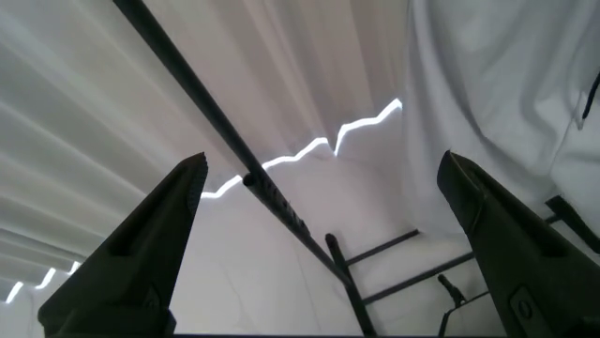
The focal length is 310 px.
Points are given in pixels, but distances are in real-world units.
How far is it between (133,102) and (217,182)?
54.5 centimetres

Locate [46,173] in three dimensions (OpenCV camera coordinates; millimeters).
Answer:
(-891, 9, 1082)

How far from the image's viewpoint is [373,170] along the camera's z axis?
1264mm

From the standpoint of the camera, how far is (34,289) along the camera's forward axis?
1.521 metres

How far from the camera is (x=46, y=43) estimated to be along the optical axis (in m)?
0.798

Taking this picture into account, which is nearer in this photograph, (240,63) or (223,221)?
(240,63)

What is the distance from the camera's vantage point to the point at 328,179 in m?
1.309

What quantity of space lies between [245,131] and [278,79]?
26.8 cm

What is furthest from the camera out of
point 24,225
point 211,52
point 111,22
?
point 24,225

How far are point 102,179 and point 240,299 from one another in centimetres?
70.8

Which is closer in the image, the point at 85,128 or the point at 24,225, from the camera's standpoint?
the point at 85,128

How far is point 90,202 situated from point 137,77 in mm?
631

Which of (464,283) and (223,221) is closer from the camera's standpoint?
(464,283)

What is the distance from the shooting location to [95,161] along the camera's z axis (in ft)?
3.653

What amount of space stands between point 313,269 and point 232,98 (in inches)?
27.56

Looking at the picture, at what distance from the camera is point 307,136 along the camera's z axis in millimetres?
1381

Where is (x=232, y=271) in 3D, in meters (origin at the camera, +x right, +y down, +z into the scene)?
(-0.255, 0.406, 1.227)

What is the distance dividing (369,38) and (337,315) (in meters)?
0.972

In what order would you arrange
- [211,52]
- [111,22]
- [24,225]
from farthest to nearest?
1. [24,225]
2. [211,52]
3. [111,22]

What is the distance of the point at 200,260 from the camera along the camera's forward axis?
1.307 m

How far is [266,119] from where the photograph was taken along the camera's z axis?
1.252 meters

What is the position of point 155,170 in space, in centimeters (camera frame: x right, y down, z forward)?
(-58.8, -0.1, 127.0)

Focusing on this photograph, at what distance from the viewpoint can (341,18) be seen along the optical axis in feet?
3.314
